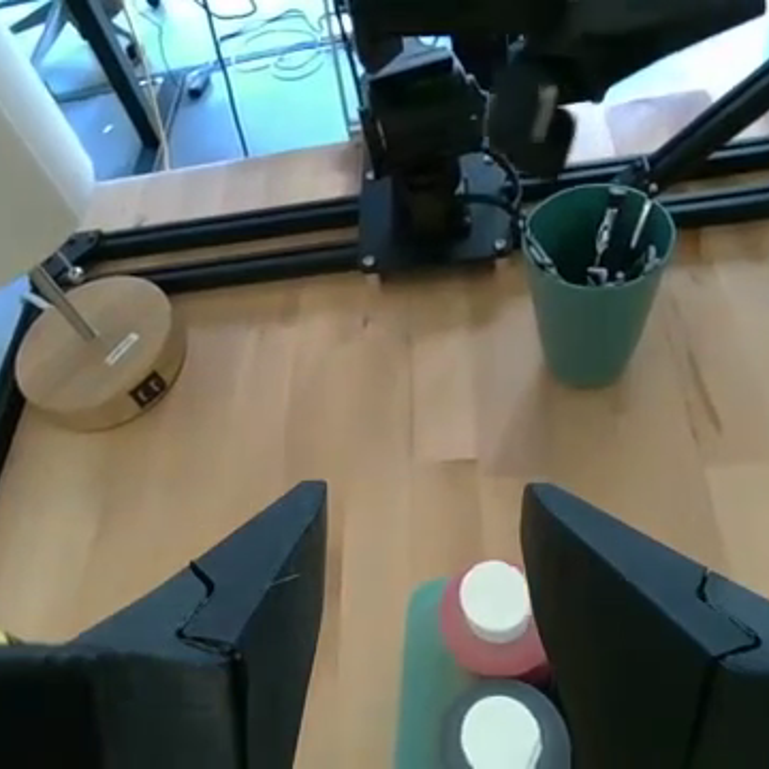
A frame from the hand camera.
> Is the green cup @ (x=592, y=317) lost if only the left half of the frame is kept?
Yes.
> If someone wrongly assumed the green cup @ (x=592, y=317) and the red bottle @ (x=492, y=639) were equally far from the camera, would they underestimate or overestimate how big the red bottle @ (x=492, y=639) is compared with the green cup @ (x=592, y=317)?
Overestimate.
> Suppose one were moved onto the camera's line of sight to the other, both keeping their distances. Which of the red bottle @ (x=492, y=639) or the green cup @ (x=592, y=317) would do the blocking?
The red bottle.
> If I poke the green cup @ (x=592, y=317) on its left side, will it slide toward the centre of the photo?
No.
